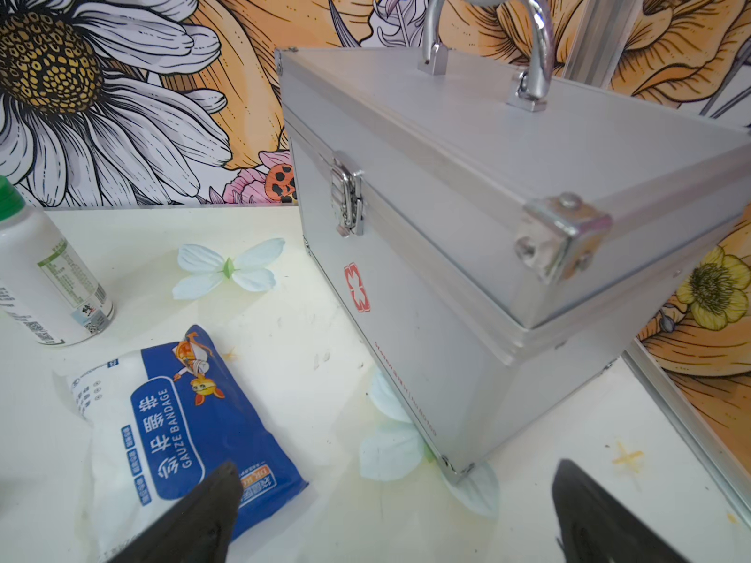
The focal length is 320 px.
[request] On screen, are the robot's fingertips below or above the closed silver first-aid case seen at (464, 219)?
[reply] The robot's fingertips appear below the closed silver first-aid case seen at (464, 219) in the picture.
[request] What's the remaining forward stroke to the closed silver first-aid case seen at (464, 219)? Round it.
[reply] Approx. 4 centimetres.
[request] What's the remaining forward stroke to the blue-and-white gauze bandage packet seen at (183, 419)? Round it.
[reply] Approx. 6 centimetres.
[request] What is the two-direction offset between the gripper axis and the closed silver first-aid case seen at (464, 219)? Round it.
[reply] About 2 centimetres right and 6 centimetres up.
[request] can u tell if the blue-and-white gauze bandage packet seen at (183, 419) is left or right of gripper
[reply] For the blue-and-white gauze bandage packet seen at (183, 419), it's left.
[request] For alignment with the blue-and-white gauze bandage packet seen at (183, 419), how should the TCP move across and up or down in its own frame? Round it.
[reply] The alignment correction needed for the blue-and-white gauze bandage packet seen at (183, 419) in the gripper frame is 12 centimetres left and 5 centimetres down.
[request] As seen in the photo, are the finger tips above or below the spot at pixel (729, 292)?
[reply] The finger tips appear below the spot at pixel (729, 292) in the photo.
